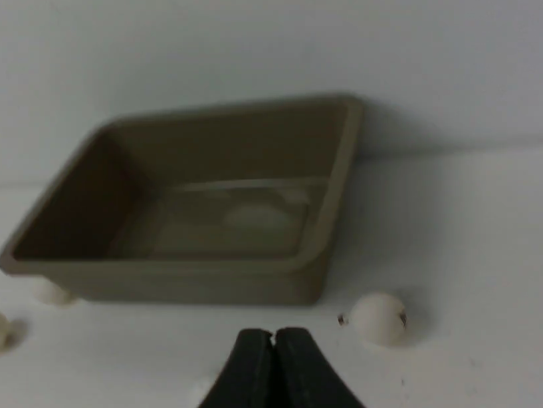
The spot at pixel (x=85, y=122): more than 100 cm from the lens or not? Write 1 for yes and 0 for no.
0
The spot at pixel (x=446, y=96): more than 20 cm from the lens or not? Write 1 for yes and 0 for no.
1
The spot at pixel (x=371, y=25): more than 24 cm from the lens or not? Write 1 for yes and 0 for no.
1
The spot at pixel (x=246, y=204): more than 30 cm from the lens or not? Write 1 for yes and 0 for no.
1
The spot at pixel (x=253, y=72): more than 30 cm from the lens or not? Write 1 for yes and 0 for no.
1
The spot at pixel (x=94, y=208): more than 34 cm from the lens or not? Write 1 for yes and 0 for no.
1
